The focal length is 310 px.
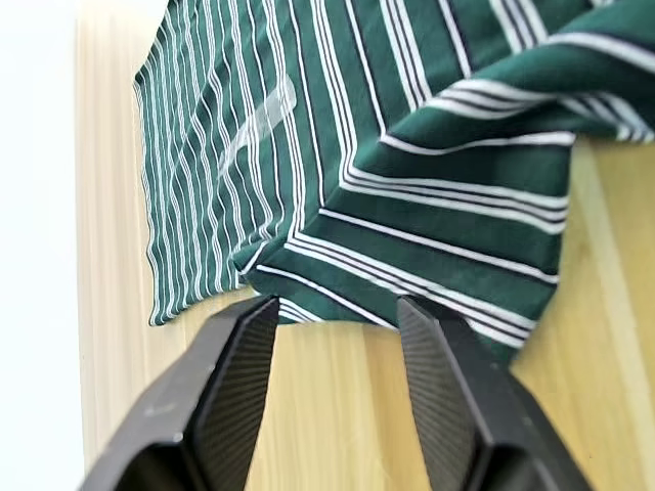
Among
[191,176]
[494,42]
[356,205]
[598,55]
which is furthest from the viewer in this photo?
[191,176]

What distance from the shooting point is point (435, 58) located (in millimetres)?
111

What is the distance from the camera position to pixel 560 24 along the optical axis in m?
0.085

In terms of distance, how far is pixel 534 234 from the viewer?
92mm

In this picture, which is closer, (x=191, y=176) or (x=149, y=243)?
(x=191, y=176)

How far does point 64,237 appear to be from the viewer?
636mm

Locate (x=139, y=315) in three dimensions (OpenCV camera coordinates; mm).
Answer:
(-241, 60, 388)

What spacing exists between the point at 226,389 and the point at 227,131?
8.51 inches

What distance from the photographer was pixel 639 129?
0.249 ft

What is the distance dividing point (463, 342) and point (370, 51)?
0.410 feet

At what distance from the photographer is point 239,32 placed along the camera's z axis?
0.214m

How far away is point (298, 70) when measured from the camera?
0.167m

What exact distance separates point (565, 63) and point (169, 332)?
35.2 cm

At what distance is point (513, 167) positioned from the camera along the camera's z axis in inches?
3.67

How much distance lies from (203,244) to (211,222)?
0.084 feet

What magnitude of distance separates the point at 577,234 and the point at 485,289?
2.9 cm

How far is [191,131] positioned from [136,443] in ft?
0.936

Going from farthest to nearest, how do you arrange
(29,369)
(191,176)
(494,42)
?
(29,369) > (191,176) > (494,42)

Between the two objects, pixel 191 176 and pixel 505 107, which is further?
pixel 191 176

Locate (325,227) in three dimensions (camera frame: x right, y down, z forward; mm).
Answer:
(-3, -19, 143)

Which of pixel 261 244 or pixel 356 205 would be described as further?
pixel 261 244

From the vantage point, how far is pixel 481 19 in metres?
0.100

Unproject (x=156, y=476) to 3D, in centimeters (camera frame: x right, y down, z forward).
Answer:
(-3.0, 3.6, 5.3)
